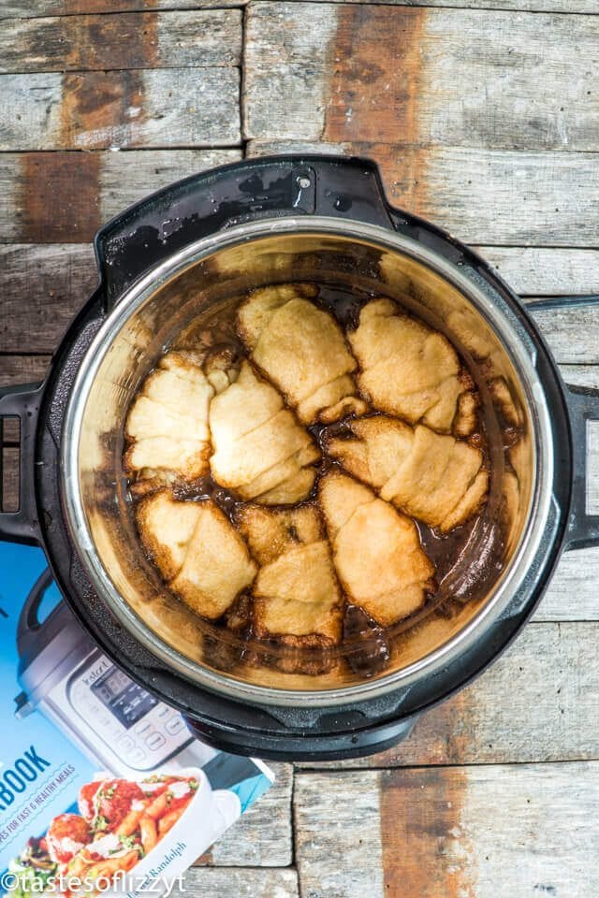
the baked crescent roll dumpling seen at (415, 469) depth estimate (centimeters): 60.8
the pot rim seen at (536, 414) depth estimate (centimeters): 54.2
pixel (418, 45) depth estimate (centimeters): 68.1
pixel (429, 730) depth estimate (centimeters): 68.6
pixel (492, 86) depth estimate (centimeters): 68.5
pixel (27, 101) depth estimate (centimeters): 68.1
